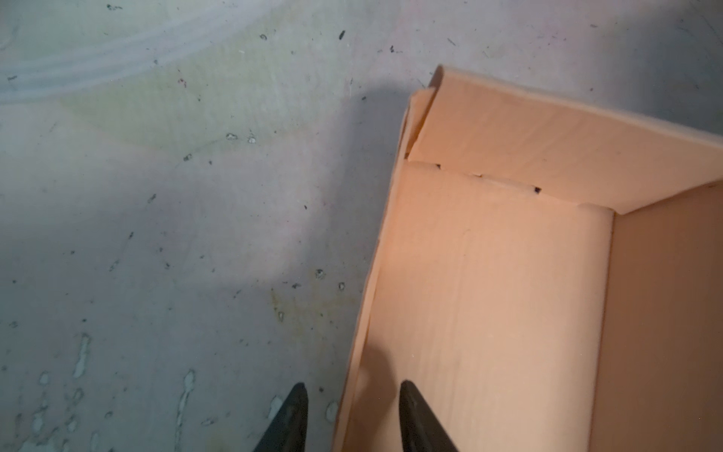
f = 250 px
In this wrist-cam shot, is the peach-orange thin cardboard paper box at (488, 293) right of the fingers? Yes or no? Yes.
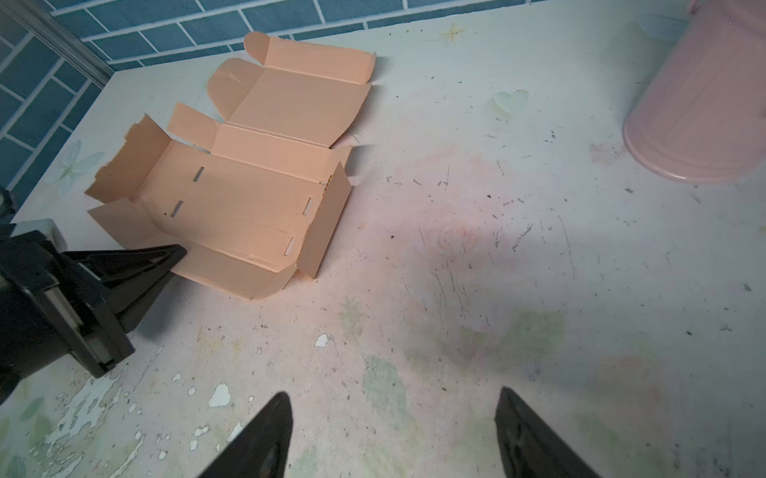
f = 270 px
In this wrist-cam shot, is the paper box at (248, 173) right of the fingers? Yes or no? No.
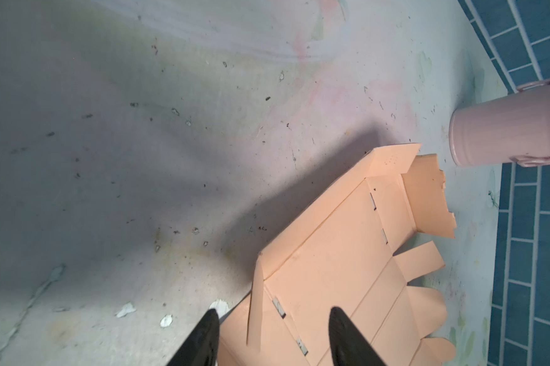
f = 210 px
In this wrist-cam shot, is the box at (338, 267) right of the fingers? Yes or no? Yes.
